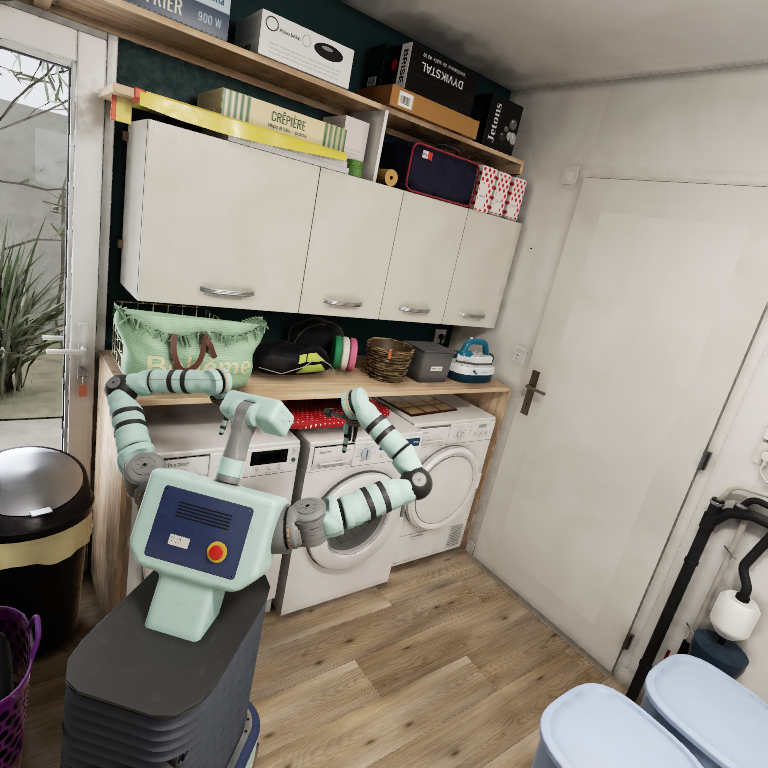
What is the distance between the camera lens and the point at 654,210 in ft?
6.918

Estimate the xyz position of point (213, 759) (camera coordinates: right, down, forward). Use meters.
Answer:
(-0.412, 0.907, 1.224)

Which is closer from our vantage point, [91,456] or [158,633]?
[158,633]

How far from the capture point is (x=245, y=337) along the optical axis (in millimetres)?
1800

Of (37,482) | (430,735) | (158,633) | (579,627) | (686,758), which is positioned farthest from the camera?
(579,627)

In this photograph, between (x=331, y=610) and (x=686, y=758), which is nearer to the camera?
(x=686, y=758)

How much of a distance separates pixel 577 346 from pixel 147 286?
6.078 ft

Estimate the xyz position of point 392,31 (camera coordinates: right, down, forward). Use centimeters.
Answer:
(3.7, -154.0, 221.3)

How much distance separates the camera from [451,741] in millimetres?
1833

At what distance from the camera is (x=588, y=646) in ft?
7.800

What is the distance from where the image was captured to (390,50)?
206.9 cm

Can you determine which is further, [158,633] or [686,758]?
[686,758]

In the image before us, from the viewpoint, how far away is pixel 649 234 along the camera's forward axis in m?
2.126

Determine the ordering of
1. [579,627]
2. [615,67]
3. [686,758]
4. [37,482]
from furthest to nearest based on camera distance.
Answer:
1. [579,627]
2. [615,67]
3. [37,482]
4. [686,758]

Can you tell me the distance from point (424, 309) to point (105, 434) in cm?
145.1

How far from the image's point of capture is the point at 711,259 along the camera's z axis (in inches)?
76.53

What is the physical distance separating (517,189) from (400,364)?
1.102 meters

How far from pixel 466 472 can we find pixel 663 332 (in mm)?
1182

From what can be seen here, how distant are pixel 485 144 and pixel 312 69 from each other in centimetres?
94.7

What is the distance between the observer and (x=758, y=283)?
1.826 m

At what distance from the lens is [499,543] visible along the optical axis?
278.9 cm

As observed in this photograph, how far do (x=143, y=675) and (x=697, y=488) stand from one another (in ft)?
6.561

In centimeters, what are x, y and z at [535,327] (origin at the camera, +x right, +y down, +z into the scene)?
(77.8, -29.0, 260.0)
